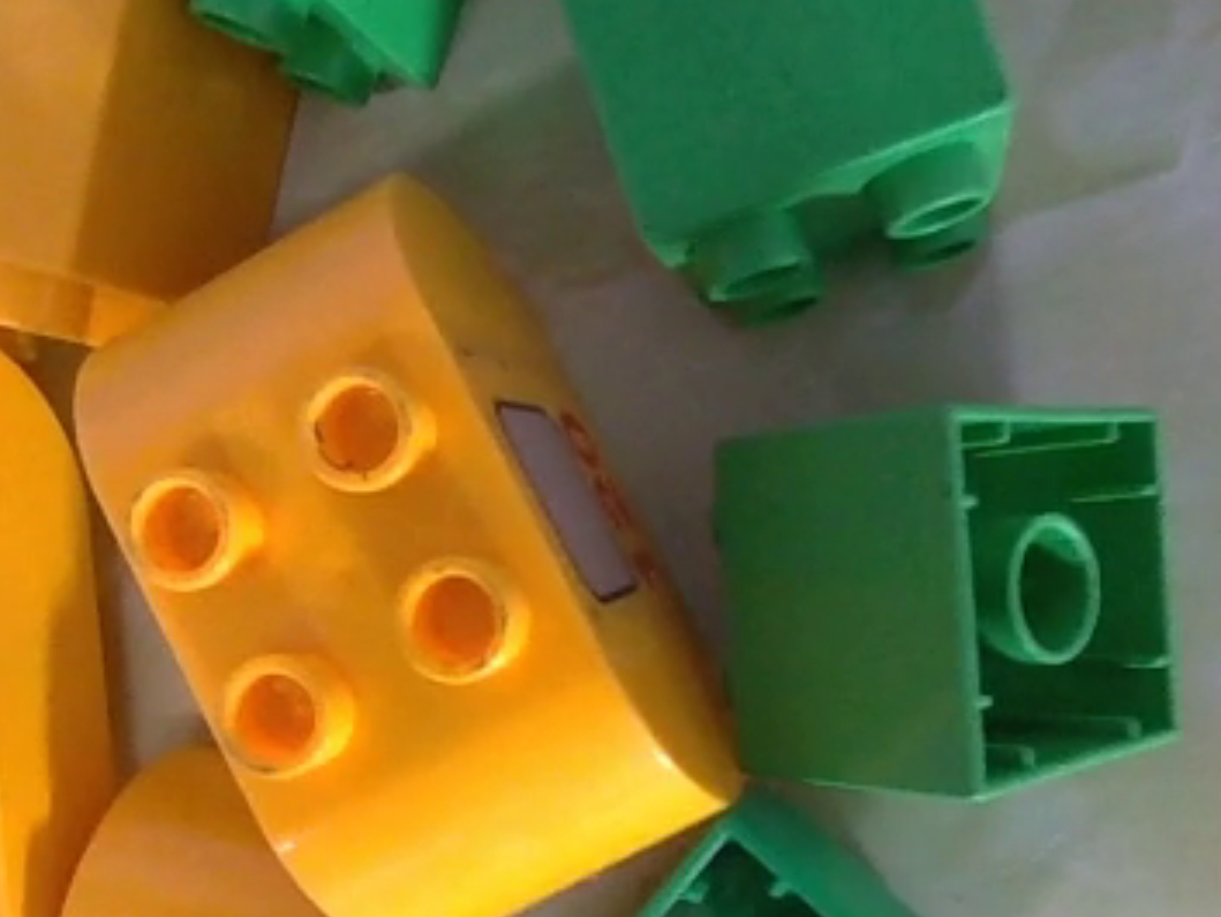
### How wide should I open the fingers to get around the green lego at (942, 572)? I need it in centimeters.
4.0 cm

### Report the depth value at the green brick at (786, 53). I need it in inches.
4.2 in

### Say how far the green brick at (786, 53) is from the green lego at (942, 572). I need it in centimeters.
4.3 cm

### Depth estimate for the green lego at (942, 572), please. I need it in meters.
0.107 m

